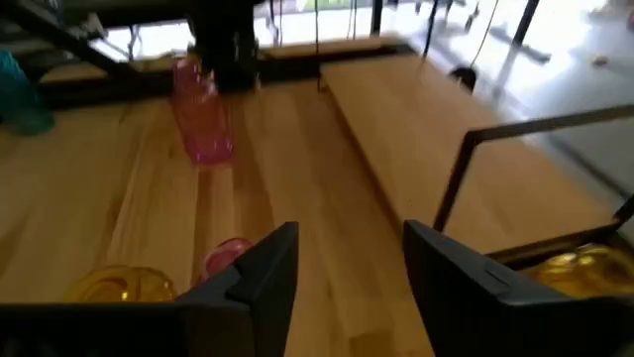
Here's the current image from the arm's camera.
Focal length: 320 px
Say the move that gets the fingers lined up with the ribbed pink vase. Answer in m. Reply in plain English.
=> To aim the arm at the ribbed pink vase, jog it 0.163 metres to the left and 0.004 metres up.
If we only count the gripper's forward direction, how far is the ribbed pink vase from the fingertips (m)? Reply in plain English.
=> Ignoring sideways offset, the ribbed pink vase is ahead of the fingertips along the gripper's pointing direction by 0.296 metres.
